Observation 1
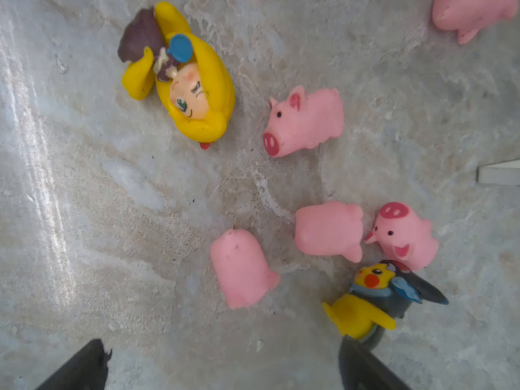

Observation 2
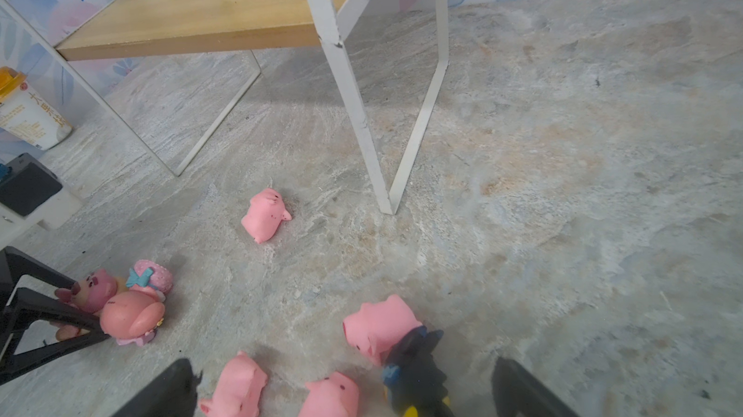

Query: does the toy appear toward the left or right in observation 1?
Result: right
